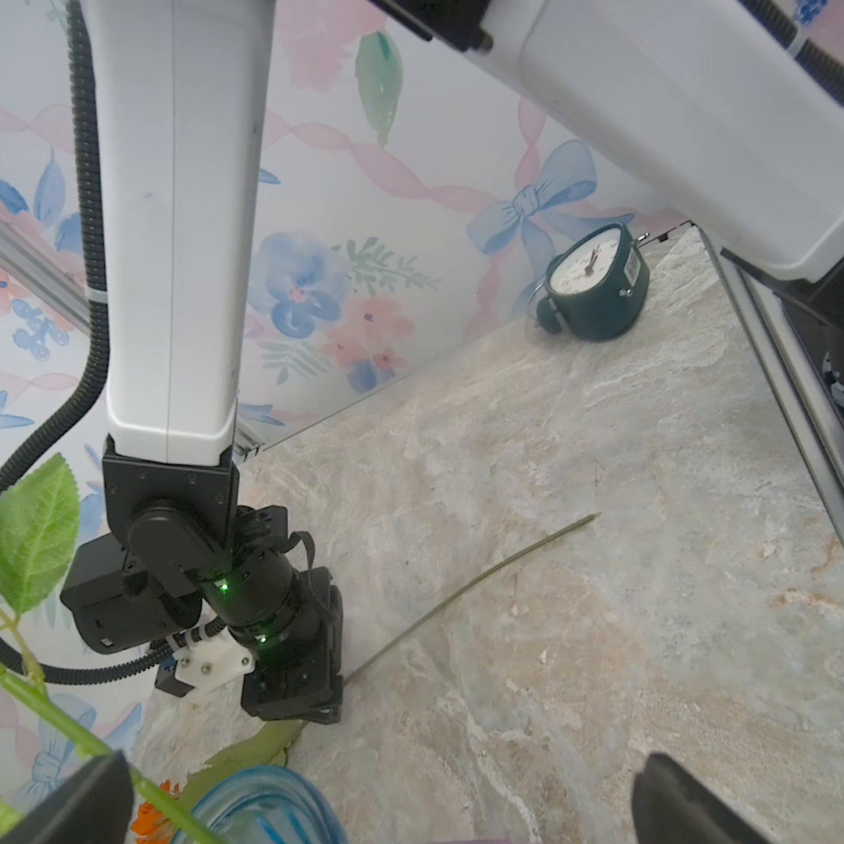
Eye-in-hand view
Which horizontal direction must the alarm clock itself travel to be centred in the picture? left
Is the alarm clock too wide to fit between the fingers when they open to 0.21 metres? no
